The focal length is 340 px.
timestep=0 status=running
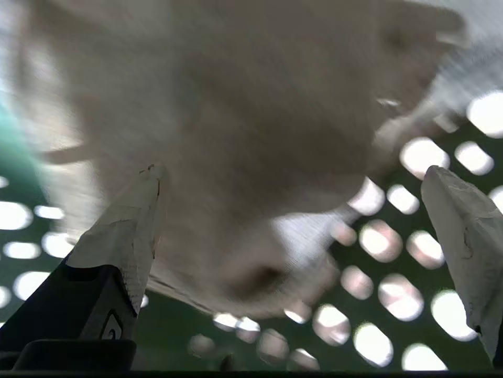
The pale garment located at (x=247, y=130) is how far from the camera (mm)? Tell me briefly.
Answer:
About 167 mm.
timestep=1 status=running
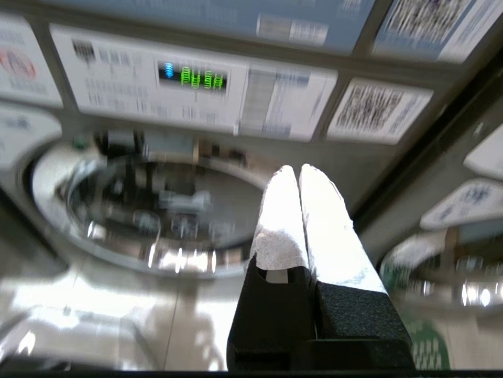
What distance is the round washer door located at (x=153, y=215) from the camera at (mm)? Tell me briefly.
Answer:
Depth: 691 mm.
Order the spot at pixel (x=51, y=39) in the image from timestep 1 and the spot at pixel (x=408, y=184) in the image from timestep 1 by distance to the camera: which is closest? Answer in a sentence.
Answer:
It looks like the spot at pixel (x=51, y=39) in the image from timestep 1 is nearer.
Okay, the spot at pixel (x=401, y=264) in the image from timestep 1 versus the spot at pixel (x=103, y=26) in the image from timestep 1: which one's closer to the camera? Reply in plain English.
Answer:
Looks like the spot at pixel (x=103, y=26) in the image from timestep 1.
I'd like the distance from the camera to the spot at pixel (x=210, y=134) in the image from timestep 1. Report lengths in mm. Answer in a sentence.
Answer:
The spot at pixel (x=210, y=134) in the image from timestep 1 sits about 443 mm away.
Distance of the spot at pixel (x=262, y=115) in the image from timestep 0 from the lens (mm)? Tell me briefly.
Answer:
163 mm from the camera.
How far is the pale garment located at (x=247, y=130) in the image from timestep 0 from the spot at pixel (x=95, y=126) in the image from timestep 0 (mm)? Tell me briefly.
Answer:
Just about 74 mm.
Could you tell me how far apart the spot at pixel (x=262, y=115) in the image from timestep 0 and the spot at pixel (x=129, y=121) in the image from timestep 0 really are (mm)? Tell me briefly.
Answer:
Close to 64 mm.
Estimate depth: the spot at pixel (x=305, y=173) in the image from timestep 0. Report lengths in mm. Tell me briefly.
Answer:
170 mm or so.
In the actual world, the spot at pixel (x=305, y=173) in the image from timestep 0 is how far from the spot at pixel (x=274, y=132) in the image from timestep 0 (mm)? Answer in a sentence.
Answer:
The distance is about 25 mm.
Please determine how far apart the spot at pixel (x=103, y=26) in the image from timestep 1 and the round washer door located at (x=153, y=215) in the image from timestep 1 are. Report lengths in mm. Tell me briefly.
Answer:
~425 mm
